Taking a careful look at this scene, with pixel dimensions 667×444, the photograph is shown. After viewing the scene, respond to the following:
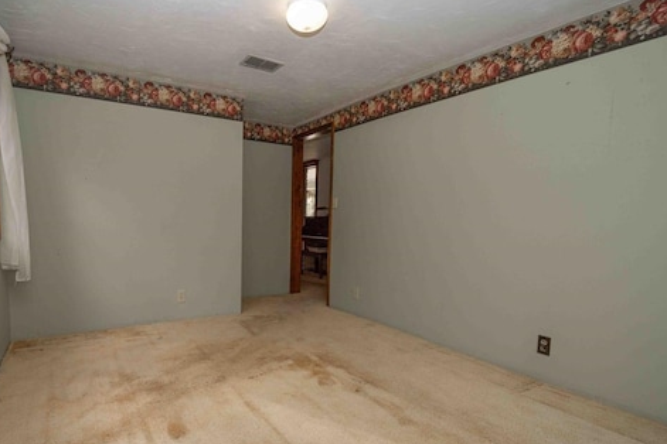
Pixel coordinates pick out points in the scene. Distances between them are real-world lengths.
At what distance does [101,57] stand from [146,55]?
0.37 metres

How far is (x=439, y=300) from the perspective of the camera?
3058mm

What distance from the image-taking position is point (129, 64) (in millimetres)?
2763

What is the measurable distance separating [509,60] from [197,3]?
2066 mm

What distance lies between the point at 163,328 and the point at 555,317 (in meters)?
2.96

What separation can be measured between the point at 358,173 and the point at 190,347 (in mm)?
2315

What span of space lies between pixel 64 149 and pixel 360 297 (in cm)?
304

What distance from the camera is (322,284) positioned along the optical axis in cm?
544

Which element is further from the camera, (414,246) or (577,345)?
(414,246)

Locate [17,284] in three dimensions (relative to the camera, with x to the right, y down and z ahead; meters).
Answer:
(-2.51, 0.50, 2.53)

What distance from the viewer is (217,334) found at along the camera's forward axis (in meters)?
2.96

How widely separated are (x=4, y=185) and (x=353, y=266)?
9.90 ft

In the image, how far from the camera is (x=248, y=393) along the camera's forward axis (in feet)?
6.49

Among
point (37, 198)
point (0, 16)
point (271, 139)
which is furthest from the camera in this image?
point (271, 139)

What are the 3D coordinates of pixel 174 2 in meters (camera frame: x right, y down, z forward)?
(-0.90, -1.24, 1.96)

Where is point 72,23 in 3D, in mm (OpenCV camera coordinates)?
(-1663, -1266, 2123)

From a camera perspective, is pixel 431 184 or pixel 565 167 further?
pixel 431 184

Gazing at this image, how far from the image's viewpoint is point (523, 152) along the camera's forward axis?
2.57m

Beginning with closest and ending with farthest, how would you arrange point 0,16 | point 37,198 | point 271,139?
point 0,16 → point 37,198 → point 271,139

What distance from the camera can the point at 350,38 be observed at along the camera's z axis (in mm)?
2499

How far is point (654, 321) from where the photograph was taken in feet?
6.78

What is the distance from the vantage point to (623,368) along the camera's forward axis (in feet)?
7.08

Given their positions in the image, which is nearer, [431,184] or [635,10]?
[635,10]
